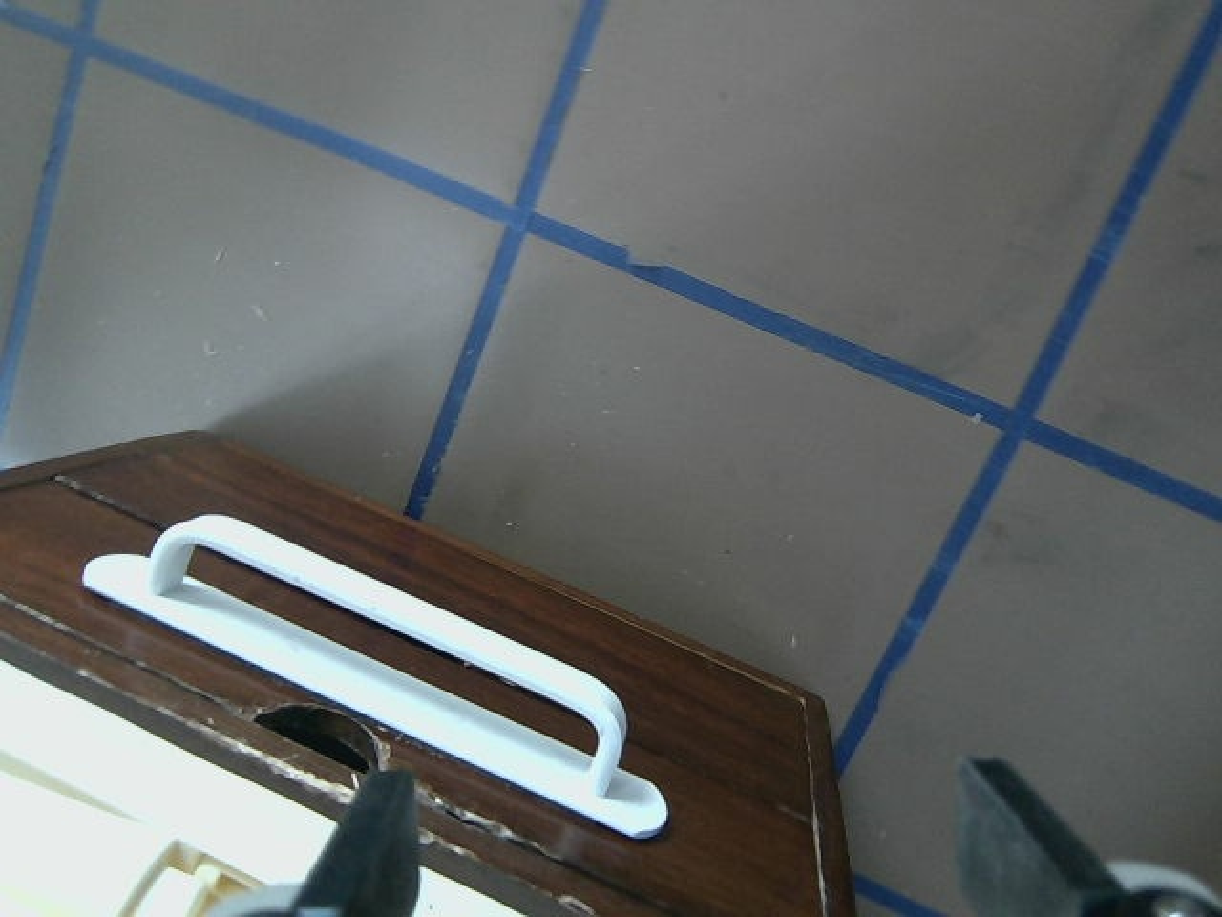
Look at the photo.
A gripper closing on the white handle near x=155, y=583 needs an opening of about 39 mm.
Judging from the image, the white handle near x=155, y=583 is about 165 mm long.
